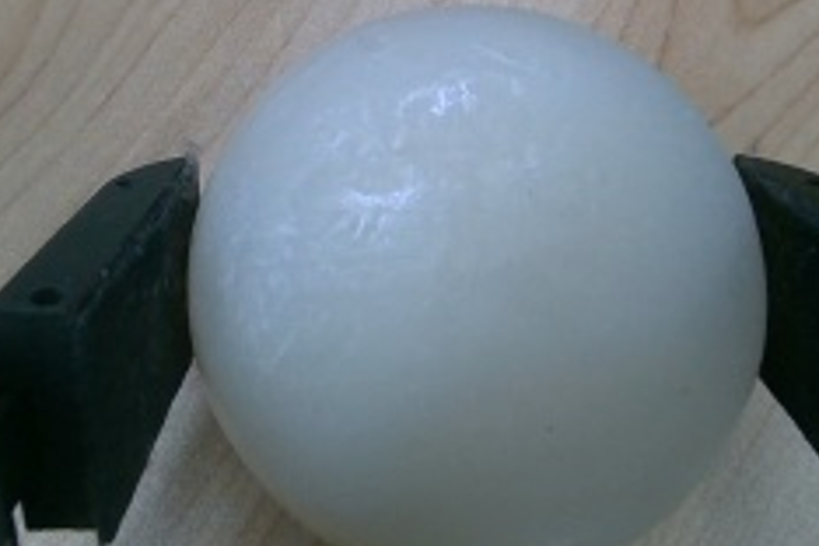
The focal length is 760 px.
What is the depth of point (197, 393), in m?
0.10
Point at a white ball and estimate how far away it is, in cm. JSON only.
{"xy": [477, 257], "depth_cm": 6.9}
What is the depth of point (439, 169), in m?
0.07
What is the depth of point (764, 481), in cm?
10.6
